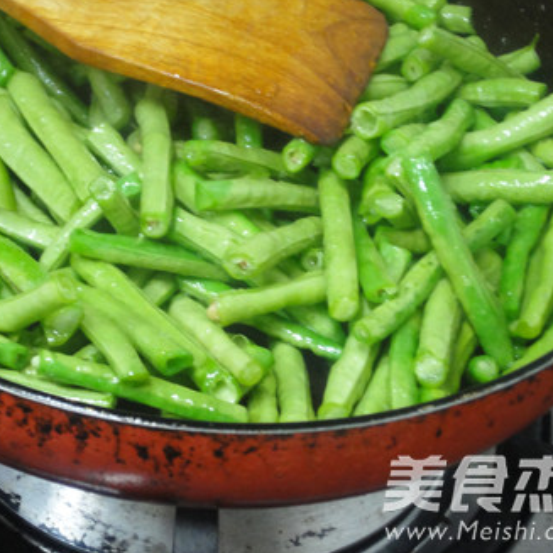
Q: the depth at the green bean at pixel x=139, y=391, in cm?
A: The camera is 48 centimeters from the green bean at pixel x=139, y=391.
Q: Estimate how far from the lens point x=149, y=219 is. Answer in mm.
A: 512 millimeters.
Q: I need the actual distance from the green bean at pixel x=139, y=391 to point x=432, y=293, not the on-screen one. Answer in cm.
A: Looks like 10 centimeters.
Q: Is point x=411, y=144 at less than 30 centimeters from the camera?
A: No.
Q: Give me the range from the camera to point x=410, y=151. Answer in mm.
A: It's about 517 millimeters away.
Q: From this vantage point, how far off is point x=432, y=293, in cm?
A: I'd say 51 centimeters.
